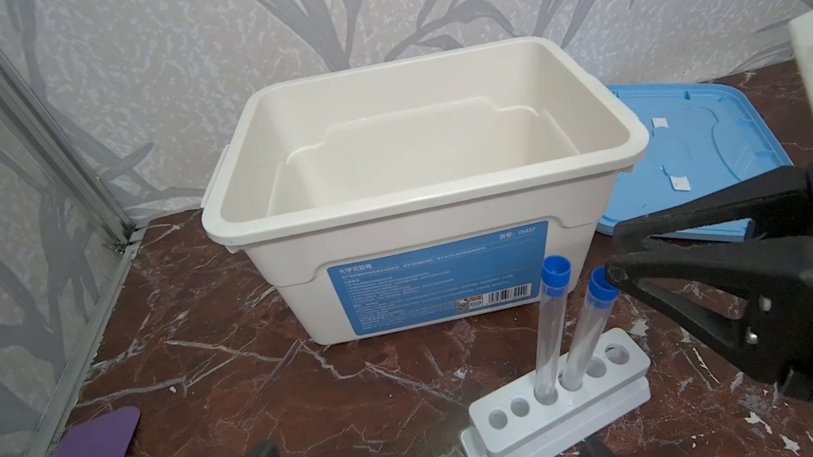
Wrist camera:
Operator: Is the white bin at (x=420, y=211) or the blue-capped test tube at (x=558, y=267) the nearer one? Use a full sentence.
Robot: Of the white bin at (x=420, y=211) and the blue-capped test tube at (x=558, y=267), nearest the camera position is the blue-capped test tube.
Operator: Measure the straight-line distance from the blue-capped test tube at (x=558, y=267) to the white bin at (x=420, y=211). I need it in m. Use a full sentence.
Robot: The blue-capped test tube at (x=558, y=267) and the white bin at (x=420, y=211) are 0.10 metres apart.
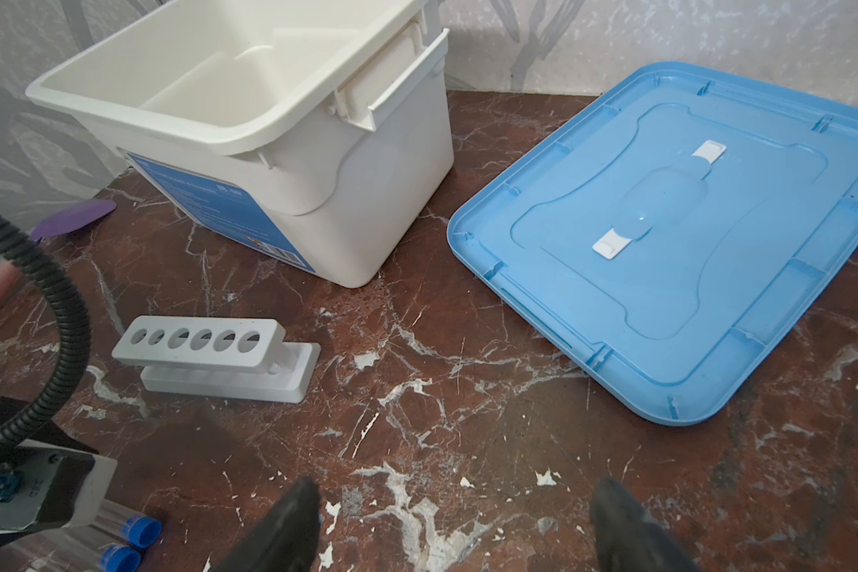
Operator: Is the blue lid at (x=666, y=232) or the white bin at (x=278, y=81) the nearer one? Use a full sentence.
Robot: Of the blue lid at (x=666, y=232) and the white bin at (x=278, y=81), nearest the camera position is the blue lid.
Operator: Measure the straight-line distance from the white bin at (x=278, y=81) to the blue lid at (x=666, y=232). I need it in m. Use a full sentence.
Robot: The white bin at (x=278, y=81) and the blue lid at (x=666, y=232) are 0.48 metres apart.
